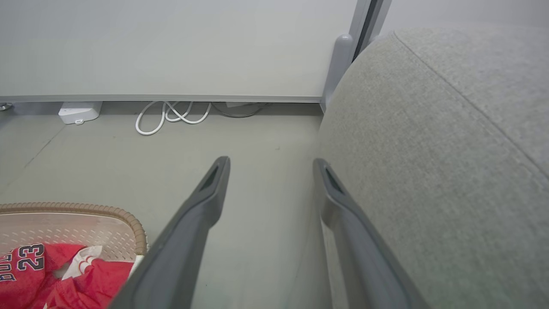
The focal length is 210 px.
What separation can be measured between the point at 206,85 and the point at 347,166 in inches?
17.51

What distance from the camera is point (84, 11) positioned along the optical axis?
1.301 feet

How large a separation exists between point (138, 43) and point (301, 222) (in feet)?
1.694

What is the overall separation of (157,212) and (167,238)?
410mm

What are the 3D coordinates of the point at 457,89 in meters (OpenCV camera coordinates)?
(0.119, -0.041, 0.130)

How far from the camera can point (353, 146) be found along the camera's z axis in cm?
20.6

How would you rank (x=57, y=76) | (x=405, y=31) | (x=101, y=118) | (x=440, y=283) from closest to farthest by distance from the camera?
(x=440, y=283), (x=405, y=31), (x=57, y=76), (x=101, y=118)

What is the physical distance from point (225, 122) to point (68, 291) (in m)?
0.463

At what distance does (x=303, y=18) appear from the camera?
1.423 feet

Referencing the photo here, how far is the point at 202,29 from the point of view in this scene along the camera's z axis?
438 millimetres

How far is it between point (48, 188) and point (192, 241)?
0.588 meters

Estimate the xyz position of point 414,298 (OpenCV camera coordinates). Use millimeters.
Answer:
(34, 35, 49)

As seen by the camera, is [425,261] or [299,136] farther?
[299,136]

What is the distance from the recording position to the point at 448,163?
0.114 m

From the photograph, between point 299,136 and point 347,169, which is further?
point 299,136

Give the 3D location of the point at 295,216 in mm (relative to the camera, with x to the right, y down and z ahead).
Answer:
(45, 128, 422)

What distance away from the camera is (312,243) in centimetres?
38.7

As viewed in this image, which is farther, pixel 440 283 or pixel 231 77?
pixel 231 77

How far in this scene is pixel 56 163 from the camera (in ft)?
1.562

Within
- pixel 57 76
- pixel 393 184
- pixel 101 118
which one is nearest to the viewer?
pixel 393 184

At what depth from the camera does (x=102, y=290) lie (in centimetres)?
24.5

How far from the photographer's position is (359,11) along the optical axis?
0.429m

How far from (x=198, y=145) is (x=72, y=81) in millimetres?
351
